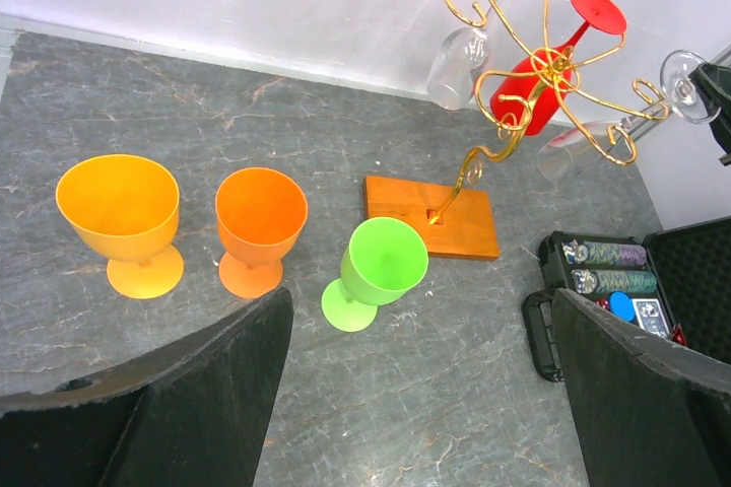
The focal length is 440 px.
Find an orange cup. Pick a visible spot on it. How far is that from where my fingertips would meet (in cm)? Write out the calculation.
Where the fingertips would meet: at (424, 299), depth: about 14.9 cm
Orange cup: at (260, 203), depth: about 45.8 cm
Forward = object depth - fingertip depth = 45.8 - 14.9 = 30.9 cm
Right of the fingertips: about -17.6 cm
Down from the fingertips: about -6.2 cm
Total distance = sqrt(forward^2 + right^2 + down^2) = sqrt(30.9^2 + (-17.6)^2 + (-6.2)^2) = 36.1 cm
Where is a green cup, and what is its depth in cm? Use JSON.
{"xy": [386, 258], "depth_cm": 49.4}
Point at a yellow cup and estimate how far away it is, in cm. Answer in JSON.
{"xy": [117, 190], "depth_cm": 40.1}
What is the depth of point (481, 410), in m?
0.59
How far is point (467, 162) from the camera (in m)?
0.58
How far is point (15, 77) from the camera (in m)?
0.53
